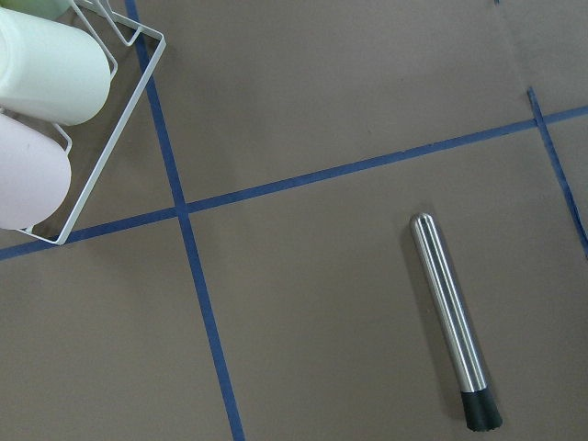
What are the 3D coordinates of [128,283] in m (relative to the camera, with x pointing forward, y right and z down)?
(0.394, -0.153, 0.056)

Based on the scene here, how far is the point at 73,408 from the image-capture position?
372 millimetres

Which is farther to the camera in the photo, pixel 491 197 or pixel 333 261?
pixel 491 197

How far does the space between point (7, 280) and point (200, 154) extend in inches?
8.14

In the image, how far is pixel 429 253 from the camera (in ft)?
1.380

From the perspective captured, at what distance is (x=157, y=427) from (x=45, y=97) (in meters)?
0.285

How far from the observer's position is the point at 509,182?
1.505ft

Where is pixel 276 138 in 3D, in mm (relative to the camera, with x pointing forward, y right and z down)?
(433, -19, -86)

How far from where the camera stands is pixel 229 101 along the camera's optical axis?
43.3 cm

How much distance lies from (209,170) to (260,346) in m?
0.176

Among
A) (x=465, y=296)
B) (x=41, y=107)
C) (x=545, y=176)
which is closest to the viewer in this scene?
(x=41, y=107)

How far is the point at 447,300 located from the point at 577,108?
0.276 meters

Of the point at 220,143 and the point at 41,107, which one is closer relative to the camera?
the point at 41,107

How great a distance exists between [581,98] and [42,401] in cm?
63.3

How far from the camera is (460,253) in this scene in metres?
0.440

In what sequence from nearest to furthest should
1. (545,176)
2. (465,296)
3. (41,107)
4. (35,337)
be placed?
(41,107), (35,337), (465,296), (545,176)

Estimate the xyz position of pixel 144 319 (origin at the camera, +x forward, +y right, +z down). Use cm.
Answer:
(39.1, -13.7, 8.8)

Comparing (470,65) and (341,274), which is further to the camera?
(470,65)

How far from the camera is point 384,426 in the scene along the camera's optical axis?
404 mm

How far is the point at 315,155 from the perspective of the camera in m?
0.436

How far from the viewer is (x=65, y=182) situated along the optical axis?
311 mm

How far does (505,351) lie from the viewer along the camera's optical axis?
0.430 metres

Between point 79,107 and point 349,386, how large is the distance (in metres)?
0.332
